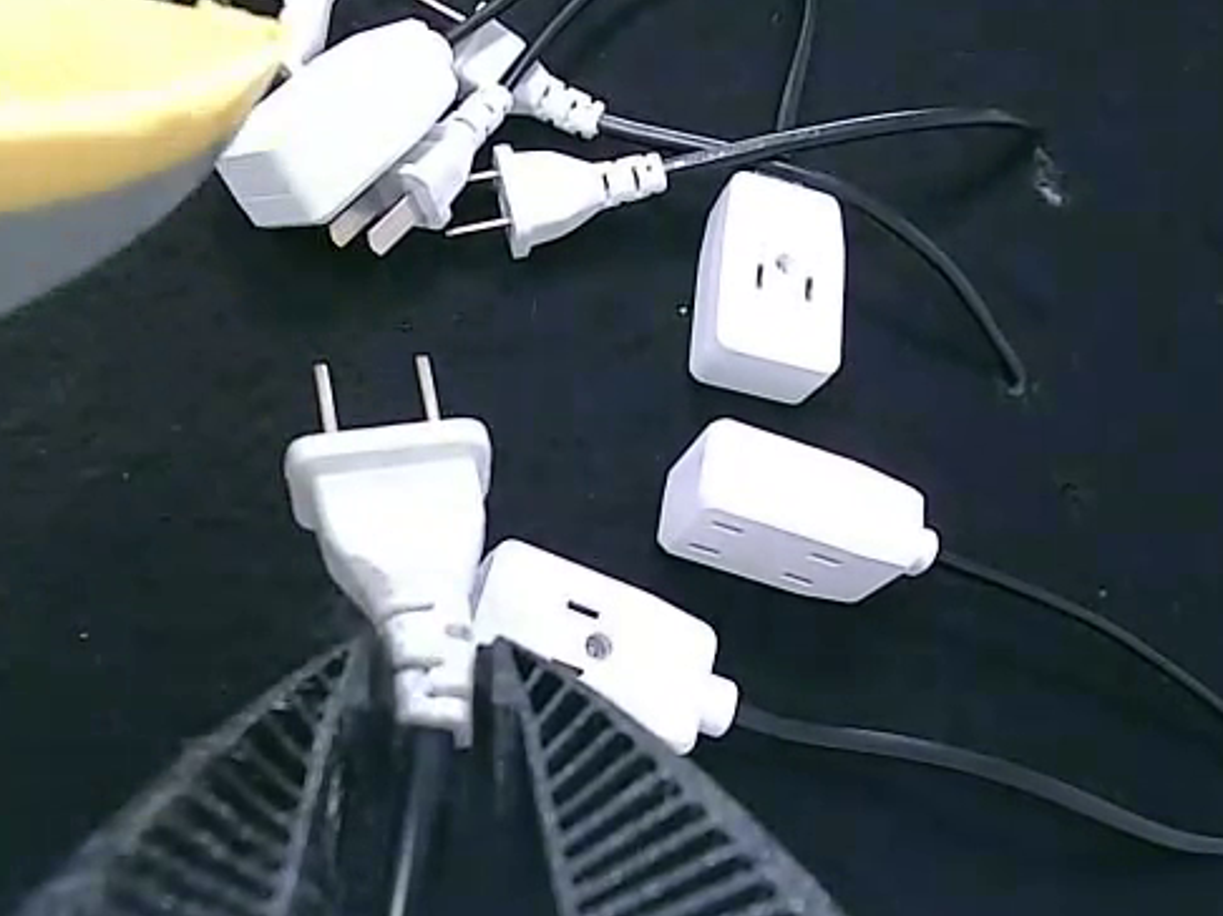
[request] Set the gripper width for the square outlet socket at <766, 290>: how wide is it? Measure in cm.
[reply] Somewhere near 3.2 cm.
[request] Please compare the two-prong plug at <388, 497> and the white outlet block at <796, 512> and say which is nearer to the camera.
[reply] I'd say the two-prong plug.
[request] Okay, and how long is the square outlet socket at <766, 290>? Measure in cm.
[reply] Maybe 5.1 cm.
